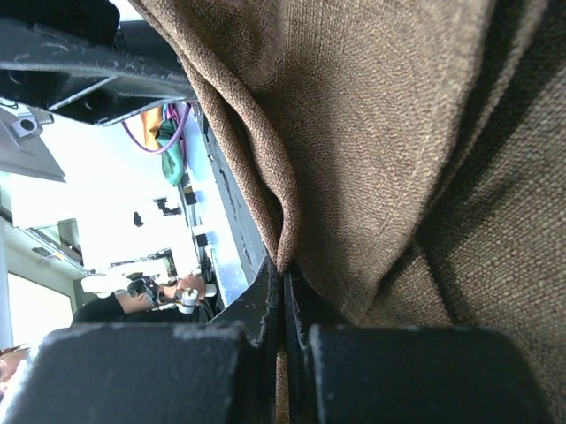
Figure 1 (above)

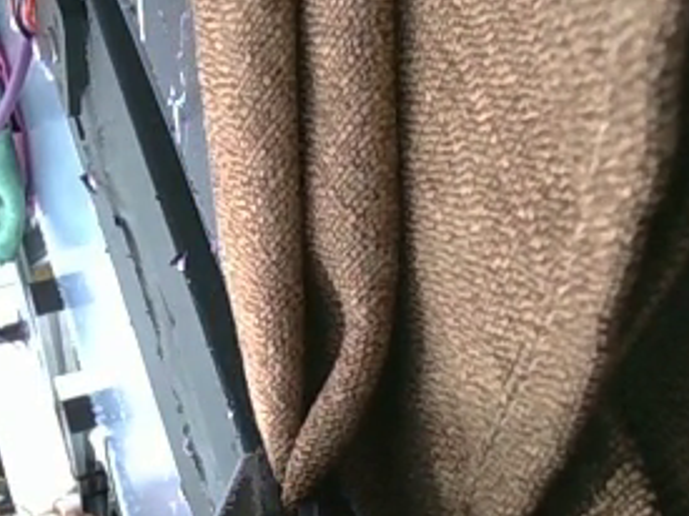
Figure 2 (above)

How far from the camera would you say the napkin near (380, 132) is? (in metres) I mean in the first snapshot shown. 0.097
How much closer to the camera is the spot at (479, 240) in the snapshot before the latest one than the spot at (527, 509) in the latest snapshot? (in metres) 0.022
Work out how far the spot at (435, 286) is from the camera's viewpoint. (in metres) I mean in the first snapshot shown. 0.096
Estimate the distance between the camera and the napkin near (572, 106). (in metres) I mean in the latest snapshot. 0.086
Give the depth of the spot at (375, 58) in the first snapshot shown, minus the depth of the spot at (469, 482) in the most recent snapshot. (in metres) -0.021
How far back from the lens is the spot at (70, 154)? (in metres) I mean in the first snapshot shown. 2.112
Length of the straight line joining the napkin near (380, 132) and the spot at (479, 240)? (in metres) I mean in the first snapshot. 0.038
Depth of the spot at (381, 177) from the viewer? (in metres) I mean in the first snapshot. 0.100
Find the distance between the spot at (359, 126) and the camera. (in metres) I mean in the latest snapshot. 0.114
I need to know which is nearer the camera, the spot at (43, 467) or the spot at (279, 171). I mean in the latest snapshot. spot at (279, 171)
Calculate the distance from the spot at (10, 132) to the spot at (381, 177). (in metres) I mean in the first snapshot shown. 0.890
